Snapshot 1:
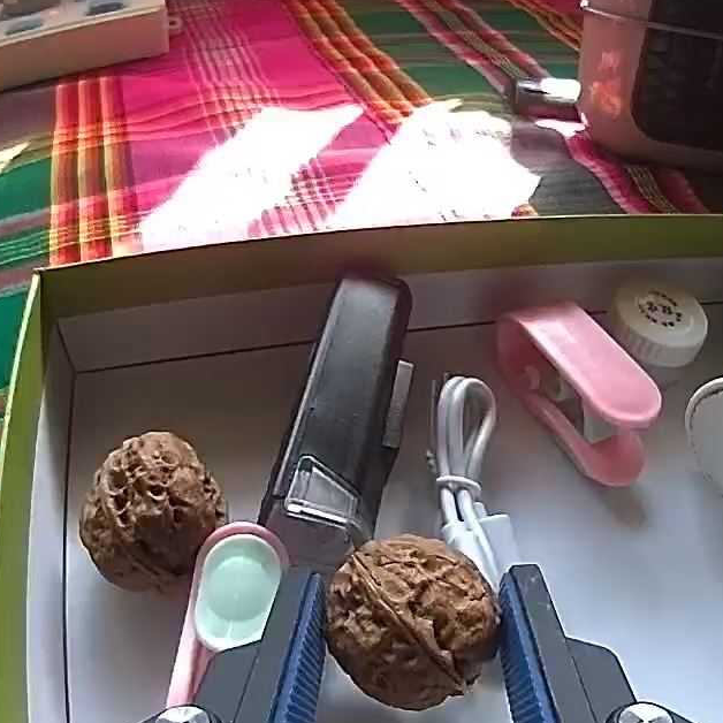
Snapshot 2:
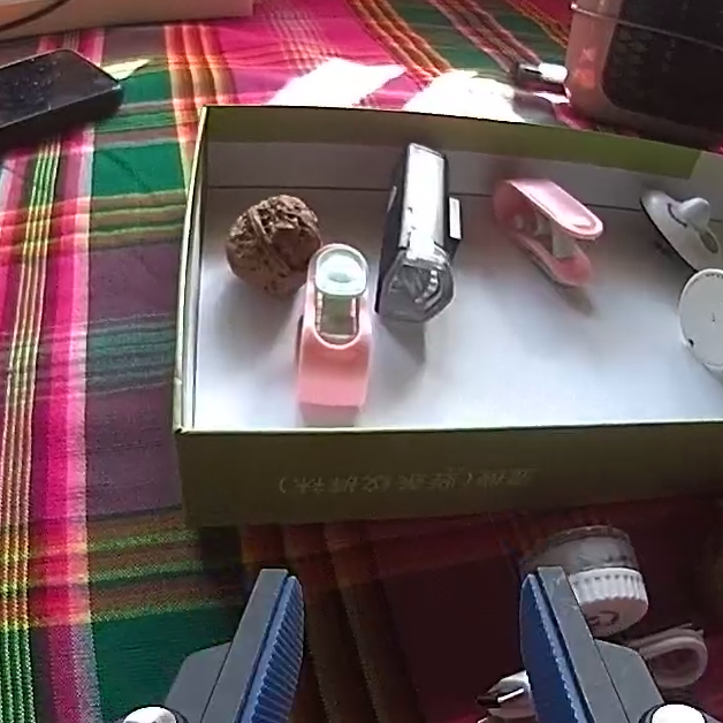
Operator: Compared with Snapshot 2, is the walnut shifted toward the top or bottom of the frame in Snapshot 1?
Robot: bottom
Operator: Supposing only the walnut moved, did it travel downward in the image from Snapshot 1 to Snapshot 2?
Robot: no
